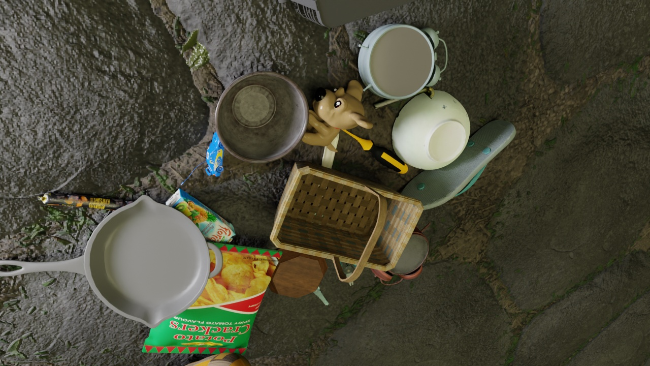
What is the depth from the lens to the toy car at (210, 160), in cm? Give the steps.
Opposite edges: (216, 132), (181, 185)
Actual size across the line of sight ≈ 10.3 cm
Apparent size = √((216 - 181)² + (185 - 132)²) = 64 px
Focal length ≈ 470 px
Depth = focal length × actual size / apparent size = 470 × 10.3 / 64 = 75.6 cm
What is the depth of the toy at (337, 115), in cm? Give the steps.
Opposite edges: (336, 89), (336, 151)
Actual size across the line of sight ≈ 10.2 cm
Apparent size = 151 - 89 = 62 px
Depth = focal length × actual size / apparent size = 470 × 10.2 / 62 = 77.3 cm
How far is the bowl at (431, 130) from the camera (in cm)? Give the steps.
Opposite edges: (434, 90), (434, 169)
Actual size across the line of sight ≈ 14.8 cm
Apparent size = 169 - 90 = 79 px
Depth = focal length × actual size / apparent size = 470 × 14.8 / 79 = 88.1 cm
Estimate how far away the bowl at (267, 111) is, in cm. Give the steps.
Opposite edges: (215, 117), (308, 117)
Actual size across the line of sight ≈ 14.6 cm
Apparent size = 308 - 215 = 93 px
Depth = focal length × actual size / apparent size = 470 × 14.6 / 93 = 73.8 cm
